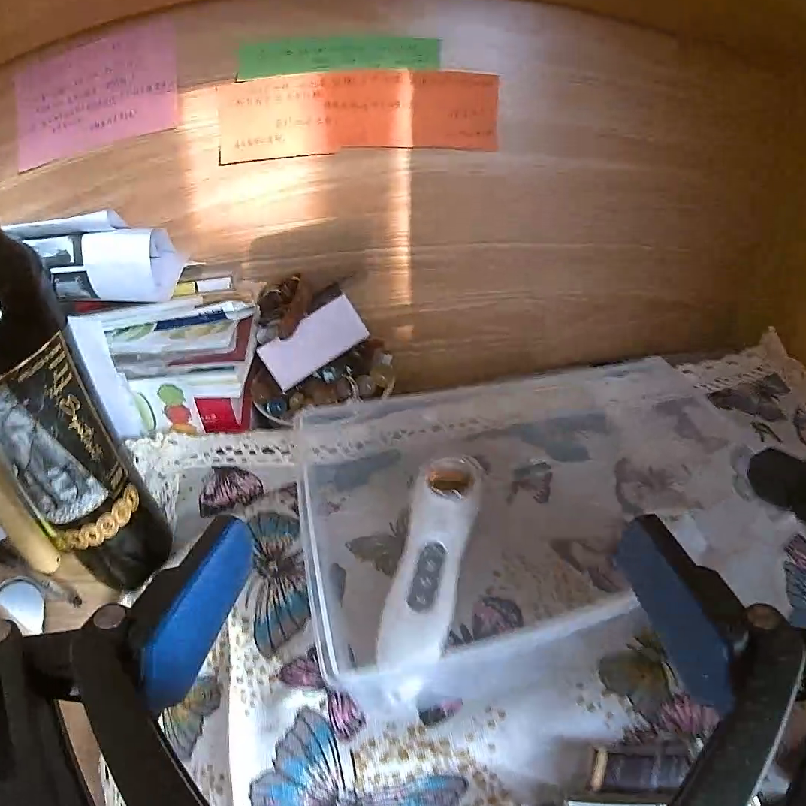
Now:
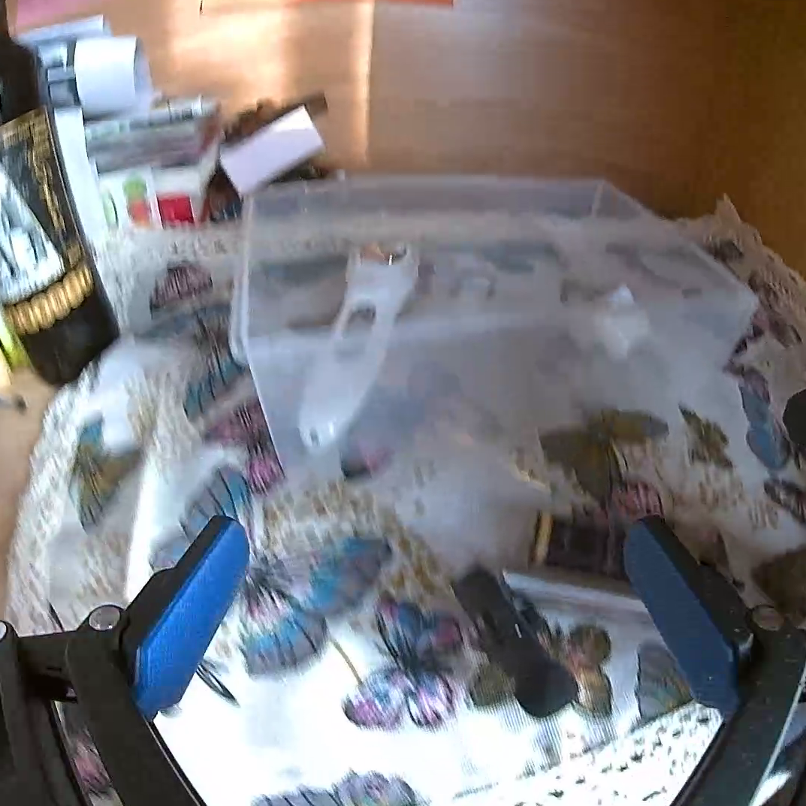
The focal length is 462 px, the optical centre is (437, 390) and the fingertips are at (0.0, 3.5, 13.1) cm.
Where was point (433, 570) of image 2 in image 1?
[504, 798]
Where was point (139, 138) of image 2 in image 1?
[168, 345]
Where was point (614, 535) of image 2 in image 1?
[660, 756]
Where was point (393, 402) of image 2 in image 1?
[463, 647]
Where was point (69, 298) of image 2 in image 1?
[117, 520]
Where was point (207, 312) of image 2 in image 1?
[262, 525]
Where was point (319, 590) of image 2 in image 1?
out of view
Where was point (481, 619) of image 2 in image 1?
out of view
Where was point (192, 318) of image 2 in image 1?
[247, 532]
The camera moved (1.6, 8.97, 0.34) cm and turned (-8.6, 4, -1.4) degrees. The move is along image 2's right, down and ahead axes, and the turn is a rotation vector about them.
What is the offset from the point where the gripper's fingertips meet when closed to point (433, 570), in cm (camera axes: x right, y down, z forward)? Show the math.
Match in image 1: (504, 798)
Lens distortion: too large to triangulate
Depth by eye: about 16.5 cm
Right of the camera: about -0.2 cm
Down from the camera: about 6.8 cm
Offset = (right, down, depth) - fingertips = (-0.2, 6.8, 16.5) - (0.0, 3.5, 13.1) = (-0.2, 3.3, 3.4) cm
Between the fingers? no
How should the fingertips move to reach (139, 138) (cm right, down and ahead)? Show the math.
Match in image 1: (168, 345)
Lens distortion: too large to triangulate
Depth by eye: about 20.2 cm
Right of the camera: about -17.8 cm
Down from the camera: about -15.0 cm
Offset = (right, down, depth) - fingertips = (-17.8, -15.0, 20.2) - (0.0, 3.5, 13.1) = (-17.8, -18.5, 7.1) cm
Between the fingers? no
